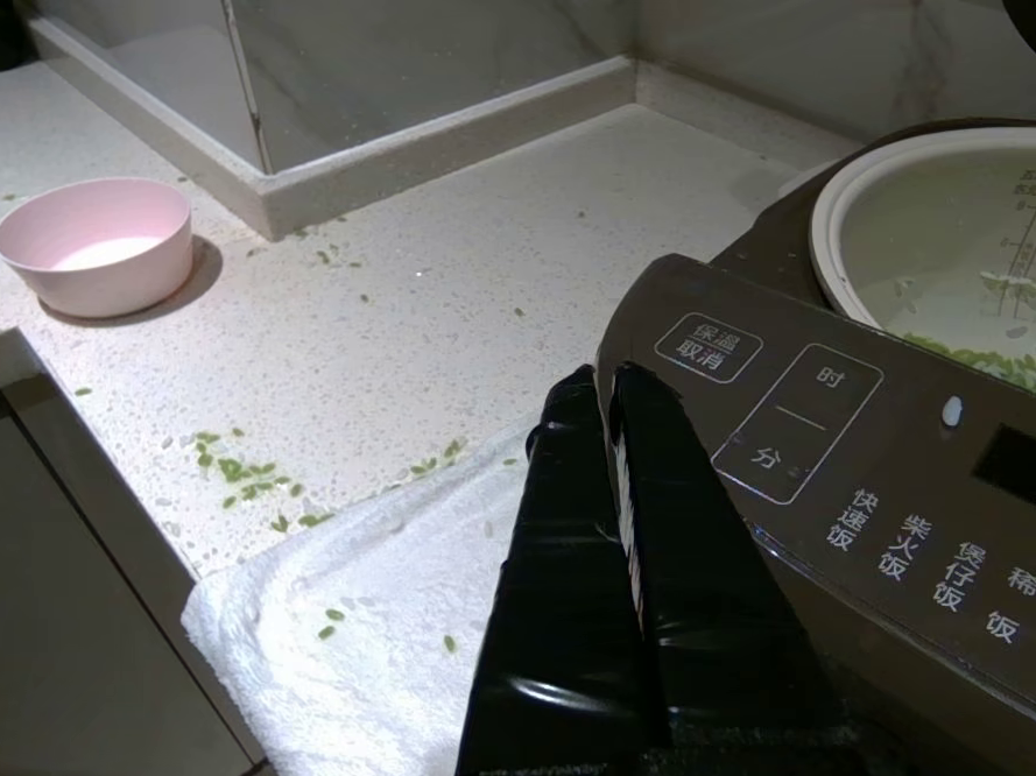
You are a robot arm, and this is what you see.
need distance the pale pink bowl @ <94, 240> to the white towel @ <349, 700>
In millimeters, please. Use a full sentence.
The distance from the pale pink bowl @ <94, 240> to the white towel @ <349, 700> is 416 mm.
Teleop here, how wide is the pale pink bowl @ <94, 240> so I can set the jaws, in millimeters? Use a full sentence.
A grasp on the pale pink bowl @ <94, 240> requires a jaw opening of about 119 mm.
